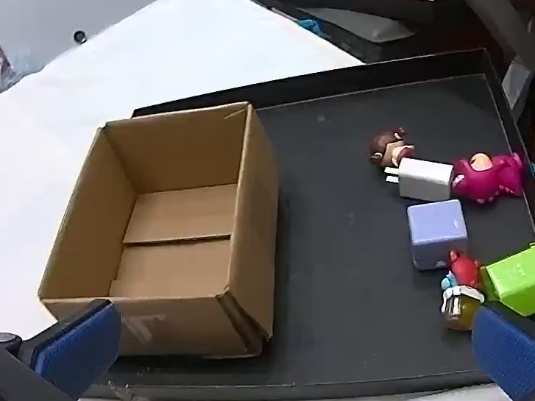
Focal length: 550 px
The estimated depth of the cardboard box near (166, 229) from the camera is 51.9 cm.
The picture puts the green block near (526, 282) at a depth of 36.2 cm.
distance from the black tray near (358, 322) to the cardboard box near (166, 229) is roughly 21.0 cm
Measured across, the lavender cube near (436, 222) comes to 4.4 cm.
